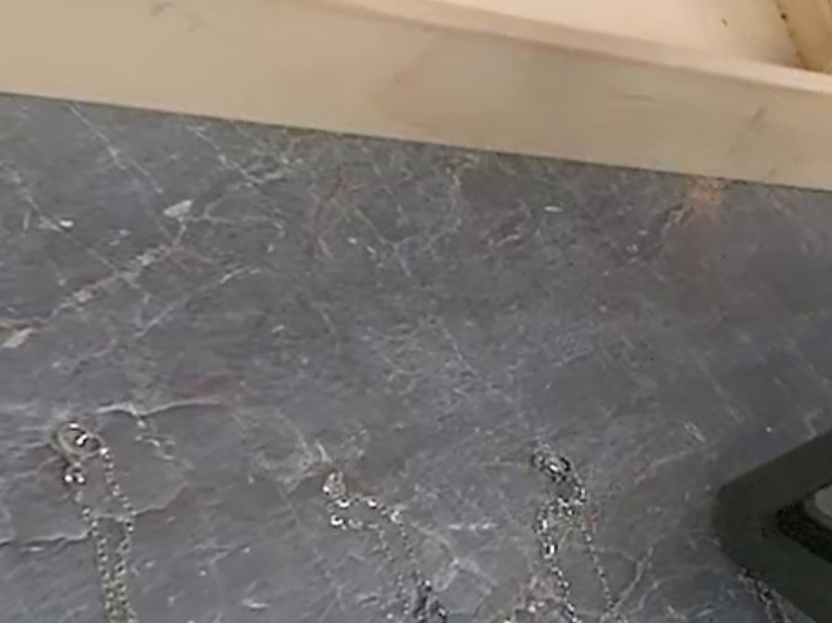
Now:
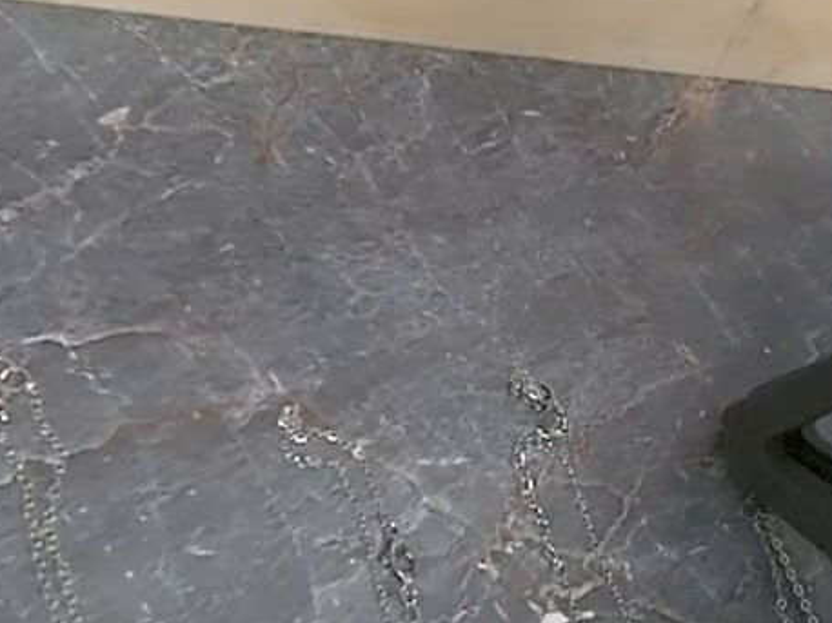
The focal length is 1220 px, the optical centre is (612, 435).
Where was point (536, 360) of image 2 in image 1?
[557, 435]
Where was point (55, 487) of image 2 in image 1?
[125, 543]
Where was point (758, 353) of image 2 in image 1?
[760, 431]
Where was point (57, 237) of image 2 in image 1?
[127, 316]
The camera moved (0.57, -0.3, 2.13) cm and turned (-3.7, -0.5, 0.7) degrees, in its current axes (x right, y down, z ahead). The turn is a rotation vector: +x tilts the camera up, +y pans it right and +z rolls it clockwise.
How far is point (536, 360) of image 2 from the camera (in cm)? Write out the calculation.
Match in image 1: (557, 435)
Lens distortion: small
With the camera's turn undone = (557, 435) rotated by (3.7, 0.5, -0.7) degrees = (567, 357)
Disparity in x = 567 - 536 = 31 px
Pixels from centre = 567 - 612 = -45 px
Depth = (focal length × move right - pixels from centre × move ahead) / disparity = (1220 × 0.57 - (-45) × 2.13) / 31 = (695.4 - (-95.85)) / 31 = 791.25 / 31 = 25.5 cm
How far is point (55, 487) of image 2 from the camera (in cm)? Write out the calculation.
Match in image 1: (125, 543)
Lens distortion: small
With the camera's turn undone = (125, 543) rotated by (3.7, 0.5, -0.7) degrees = (140, 470)
Disparity in x = 140 - 55 = 85 px
Pixels from centre = 140 - 612 = -472 px
Depth = (focal length × move right - pixels from centre × move ahead) / disparity = (1220 × 0.57 - (-472) × 2.13) / 85 = (695.4 - (-1005.36)) / 85 = 1700.76 / 85 = 20.0 cm
